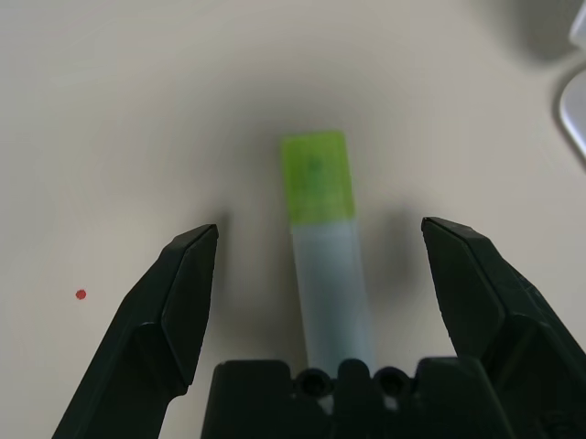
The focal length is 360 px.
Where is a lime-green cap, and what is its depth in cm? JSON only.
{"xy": [317, 178], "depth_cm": 14.0}
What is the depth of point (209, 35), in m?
0.160
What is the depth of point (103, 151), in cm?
15.8
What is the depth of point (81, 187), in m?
0.157
